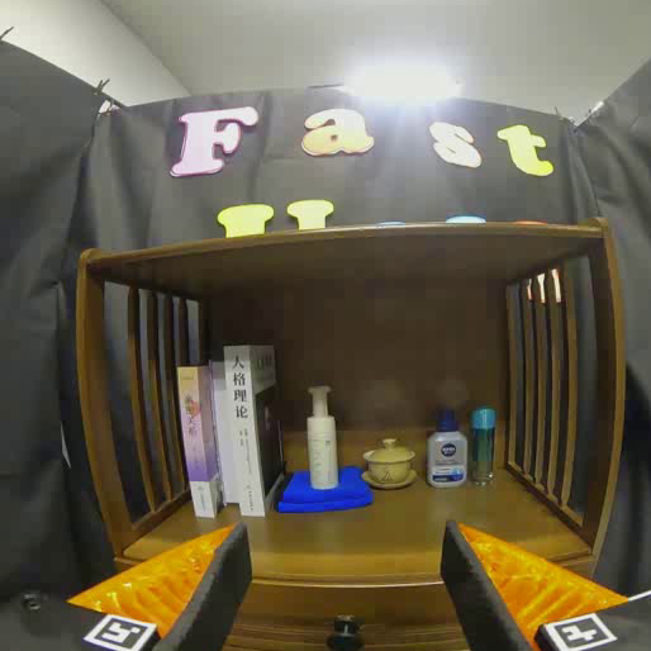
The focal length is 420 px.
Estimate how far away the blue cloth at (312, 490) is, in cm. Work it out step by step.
Actual size ~ 12.5 cm
Edge pixels: (282, 493), (367, 486)
Size in pixels = sqrt((367 - 282)**2 + (493 - 486)**2) = 85 px
Distance = focal length * actual size / size in pixels = 420 * 12.5 / 85 = 61.8 cm
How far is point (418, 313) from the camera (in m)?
0.716
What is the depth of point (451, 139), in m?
1.358
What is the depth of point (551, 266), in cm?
51.4
